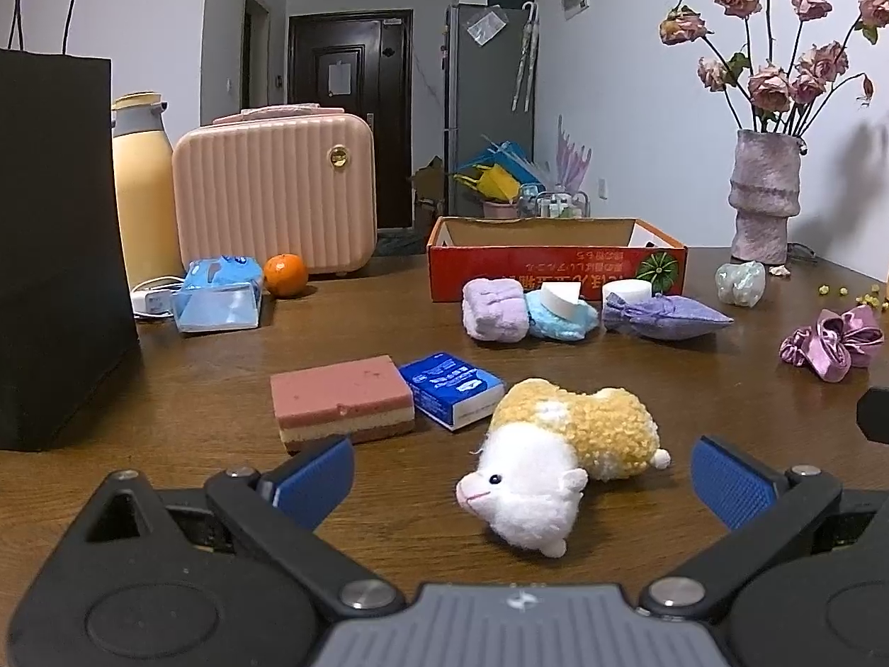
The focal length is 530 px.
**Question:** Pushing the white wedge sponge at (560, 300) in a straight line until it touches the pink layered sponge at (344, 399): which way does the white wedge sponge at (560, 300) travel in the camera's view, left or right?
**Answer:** left

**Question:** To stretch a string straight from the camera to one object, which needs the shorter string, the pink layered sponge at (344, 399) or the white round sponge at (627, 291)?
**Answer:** the pink layered sponge

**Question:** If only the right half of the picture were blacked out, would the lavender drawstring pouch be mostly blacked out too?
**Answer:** yes

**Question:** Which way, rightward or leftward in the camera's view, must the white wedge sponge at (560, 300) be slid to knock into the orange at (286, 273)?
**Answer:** leftward

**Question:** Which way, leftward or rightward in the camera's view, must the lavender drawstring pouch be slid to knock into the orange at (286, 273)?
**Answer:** leftward

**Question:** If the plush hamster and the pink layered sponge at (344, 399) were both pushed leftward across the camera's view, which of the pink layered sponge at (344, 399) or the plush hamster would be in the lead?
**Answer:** the pink layered sponge

